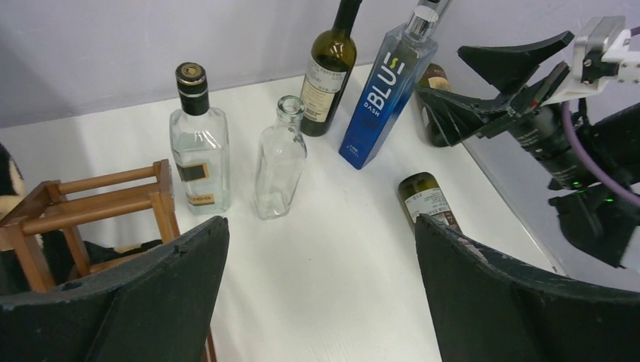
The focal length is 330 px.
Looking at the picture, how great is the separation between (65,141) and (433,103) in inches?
23.07

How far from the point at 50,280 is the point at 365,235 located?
1.423ft

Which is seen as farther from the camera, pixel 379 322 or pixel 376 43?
pixel 376 43

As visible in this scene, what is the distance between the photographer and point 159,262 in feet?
0.30

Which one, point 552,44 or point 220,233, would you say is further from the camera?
point 552,44

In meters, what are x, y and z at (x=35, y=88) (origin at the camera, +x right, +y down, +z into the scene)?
(-0.462, -0.149, 0.515)

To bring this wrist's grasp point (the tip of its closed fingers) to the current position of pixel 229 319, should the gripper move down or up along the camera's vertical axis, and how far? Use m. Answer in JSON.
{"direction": "down", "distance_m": 0.180}

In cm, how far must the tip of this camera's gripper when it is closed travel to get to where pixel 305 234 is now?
41.6

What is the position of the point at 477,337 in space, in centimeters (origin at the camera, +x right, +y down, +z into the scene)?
(4.2, 4.3, 8.9)

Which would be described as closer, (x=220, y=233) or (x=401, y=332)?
(x=220, y=233)

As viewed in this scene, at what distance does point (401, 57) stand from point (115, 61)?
0.46 m

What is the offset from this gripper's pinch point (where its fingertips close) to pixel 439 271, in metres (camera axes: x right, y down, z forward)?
(0.043, 0.013, -0.033)

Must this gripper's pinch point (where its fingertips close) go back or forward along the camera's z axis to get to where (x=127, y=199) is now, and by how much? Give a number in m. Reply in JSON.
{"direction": "forward", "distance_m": 0.145}

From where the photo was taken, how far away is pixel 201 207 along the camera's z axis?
0.51m

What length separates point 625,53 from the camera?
0.847 ft

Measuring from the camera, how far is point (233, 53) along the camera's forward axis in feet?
2.08

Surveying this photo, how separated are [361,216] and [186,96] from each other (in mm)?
372

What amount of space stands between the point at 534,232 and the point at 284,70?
665 millimetres

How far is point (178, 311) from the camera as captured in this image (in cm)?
9.7

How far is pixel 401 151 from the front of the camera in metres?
0.70

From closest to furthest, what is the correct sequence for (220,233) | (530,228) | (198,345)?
(198,345) < (220,233) < (530,228)

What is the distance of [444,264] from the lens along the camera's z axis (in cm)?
11.2

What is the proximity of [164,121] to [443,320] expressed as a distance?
0.62 metres

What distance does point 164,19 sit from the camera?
51.8 centimetres

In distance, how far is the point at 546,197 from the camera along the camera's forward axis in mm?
683

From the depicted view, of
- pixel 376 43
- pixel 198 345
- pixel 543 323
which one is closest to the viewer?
pixel 543 323

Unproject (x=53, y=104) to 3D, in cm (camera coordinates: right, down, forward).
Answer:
(-46.1, -13.2, 54.8)
